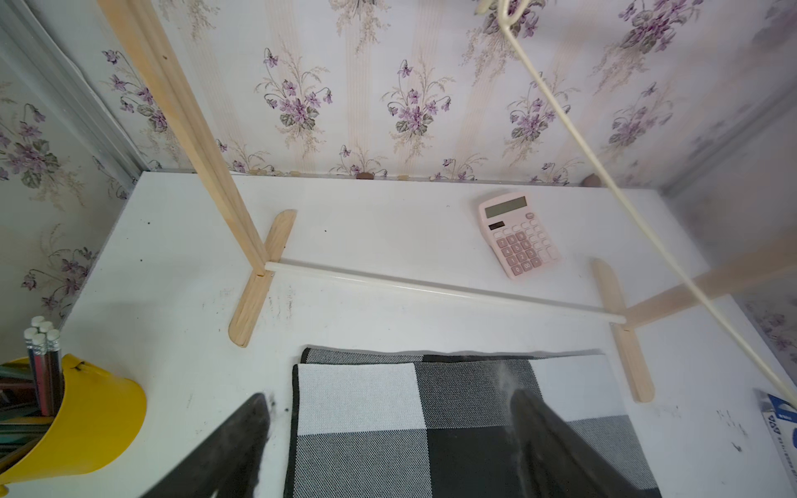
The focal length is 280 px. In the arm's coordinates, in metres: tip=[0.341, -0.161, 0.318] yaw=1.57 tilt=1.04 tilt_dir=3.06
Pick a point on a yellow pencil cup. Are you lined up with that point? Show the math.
Yellow pencil cup: pixel (86, 422)
Spot straight below the gripper: (358, 427)
Error right in the image ≈ -0.263 m
Error up in the image ≈ 0.001 m
Image right, in the arm's axes = (cos(yaw), sin(yaw)) = (cos(1.57), sin(1.57)) = (0.001, 1.000)
Image up, in the arm's axes = (-sin(yaw), cos(yaw)) = (-1.000, 0.001)
Move = error right * image right + error up * image up = -0.263 * (0.001, 1.000) + 0.001 * (-1.000, 0.001) = (-0.001, -0.263) m
New position = tip + move = (0.341, -0.161) + (-0.001, -0.263) = (0.340, -0.424) m
Distance to move = sqrt((-0.001)^2 + (-0.263)^2) = 0.263 m
Lined up (within 0.02 m)? 0.263 >= 0.02, so no
